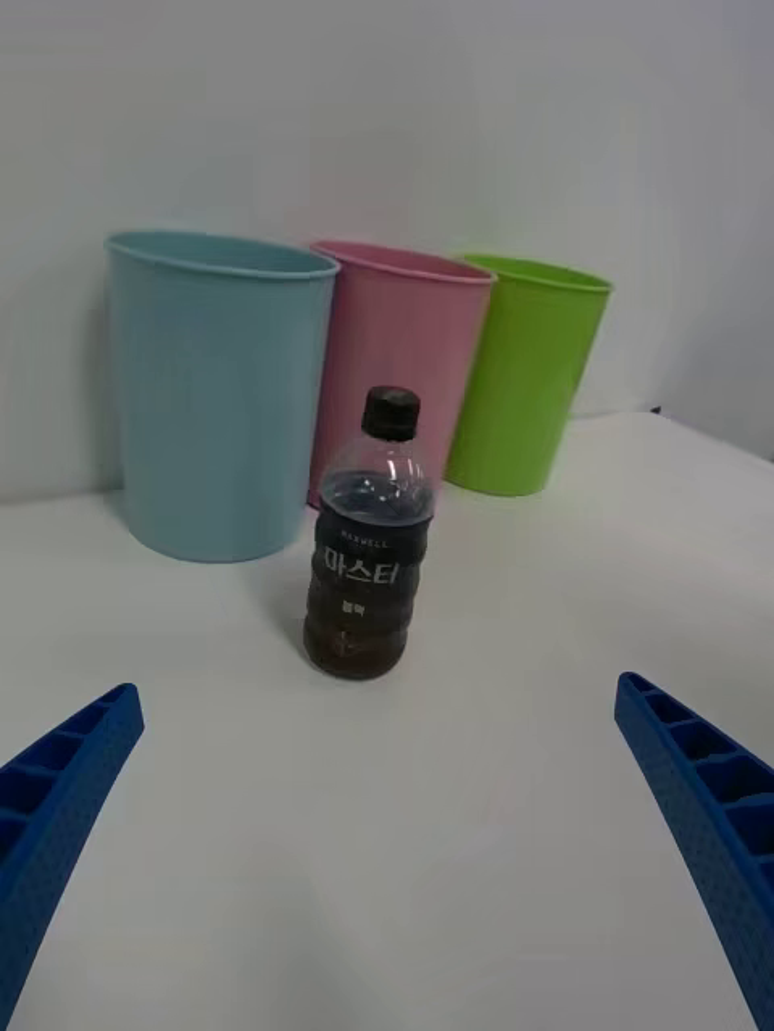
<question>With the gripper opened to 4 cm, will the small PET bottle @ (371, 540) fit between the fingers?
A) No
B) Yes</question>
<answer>A)</answer>
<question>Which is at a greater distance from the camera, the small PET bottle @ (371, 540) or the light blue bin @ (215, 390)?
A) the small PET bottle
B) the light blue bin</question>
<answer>B)</answer>
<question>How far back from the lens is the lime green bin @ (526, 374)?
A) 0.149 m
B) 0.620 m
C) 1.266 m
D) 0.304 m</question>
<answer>B)</answer>
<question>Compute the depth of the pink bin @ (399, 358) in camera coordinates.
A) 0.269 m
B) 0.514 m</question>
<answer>B)</answer>
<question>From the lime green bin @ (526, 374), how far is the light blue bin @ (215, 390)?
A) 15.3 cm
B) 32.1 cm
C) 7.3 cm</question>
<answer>B)</answer>
